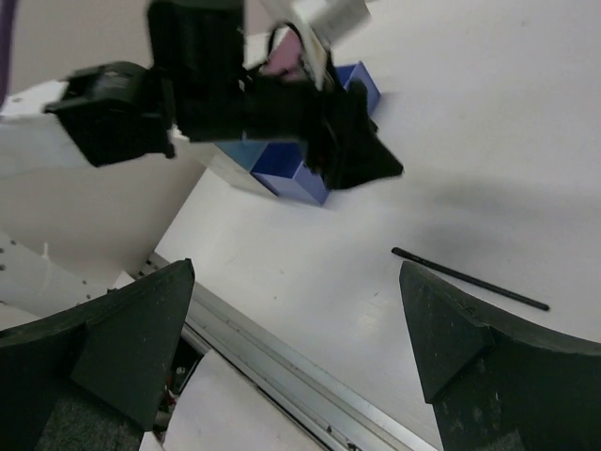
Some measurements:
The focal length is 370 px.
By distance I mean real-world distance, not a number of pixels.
est. distance point 116,225 to point 26,400 = 832 mm
lens-to-point 116,225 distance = 807 mm
viewer distance to point 149,235 = 859 mm
